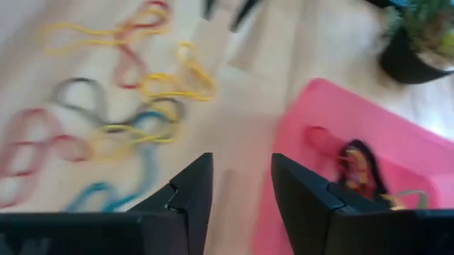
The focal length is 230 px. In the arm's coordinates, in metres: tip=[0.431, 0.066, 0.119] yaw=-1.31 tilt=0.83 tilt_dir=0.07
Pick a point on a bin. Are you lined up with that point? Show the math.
Bin: at (355, 156)
Going straight down, the gripper lands at: (208, 202)
Error right in the image ~ 0.177 m
Error up in the image ~ 0.061 m
Image right, in the arm's axes = (cos(yaw), sin(yaw)) = (cos(-1.31), sin(-1.31)) = (0.258, -0.966)
Image up, in the arm's axes = (-sin(yaw), cos(yaw)) = (0.966, 0.258)
Move = error right * image right + error up * image up = 0.177 * (0.258, -0.966) + 0.061 * (0.966, 0.258) = (0.105, -0.155) m
Goal = tip + move = (0.431, 0.066) + (0.105, -0.155) = (0.536, -0.089) m
Distance to move = sqrt(0.105**2 + (-0.155)**2) = 0.187 m
Lined up (within 0.02 m)? 0.187 >= 0.02, so no
